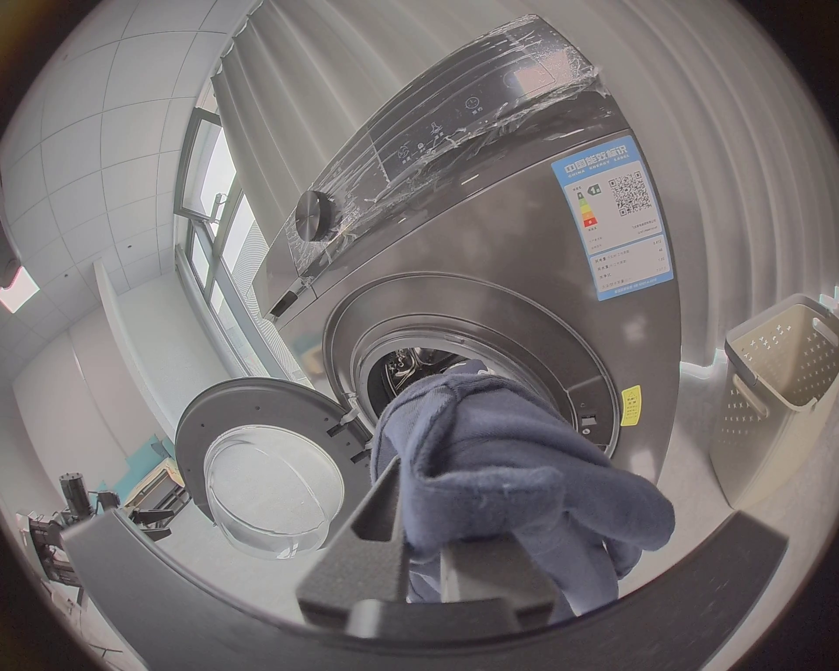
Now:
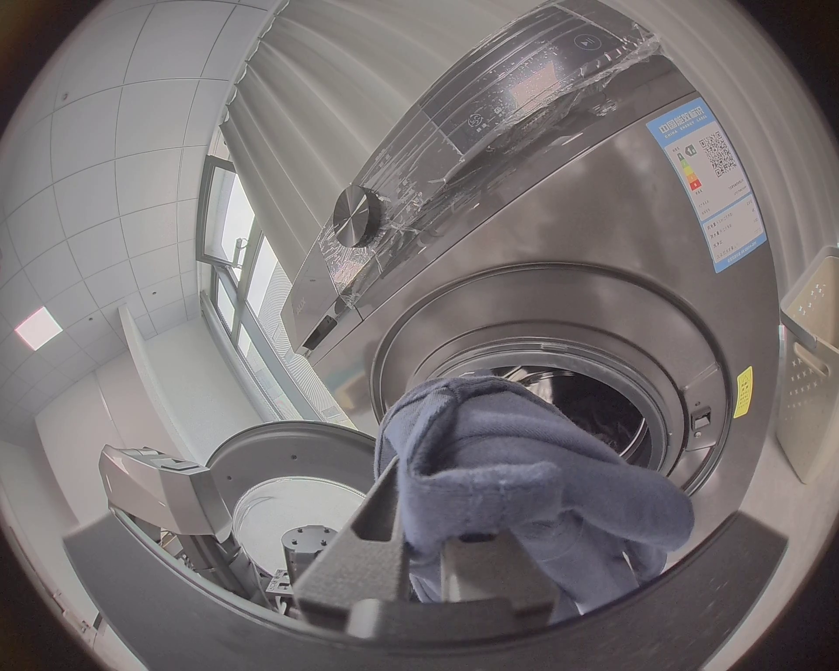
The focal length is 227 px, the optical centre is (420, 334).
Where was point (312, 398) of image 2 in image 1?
[280, 358]
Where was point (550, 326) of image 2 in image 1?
[452, 321]
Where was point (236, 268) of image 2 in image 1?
[213, 222]
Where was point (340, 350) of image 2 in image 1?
[300, 319]
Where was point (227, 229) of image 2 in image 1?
[207, 182]
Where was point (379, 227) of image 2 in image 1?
[328, 228]
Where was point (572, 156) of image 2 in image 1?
[476, 190]
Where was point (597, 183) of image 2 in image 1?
[492, 215]
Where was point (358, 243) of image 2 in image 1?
[312, 238]
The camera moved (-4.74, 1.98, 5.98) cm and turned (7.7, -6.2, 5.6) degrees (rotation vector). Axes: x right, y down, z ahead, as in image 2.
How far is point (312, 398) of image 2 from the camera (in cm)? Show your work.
In image 1: (280, 358)
Lens distortion: too large to triangulate
Depth: about 235.7 cm
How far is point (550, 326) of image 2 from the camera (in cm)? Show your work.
In image 1: (452, 321)
Lens distortion: too large to triangulate
Depth: about 17.2 cm
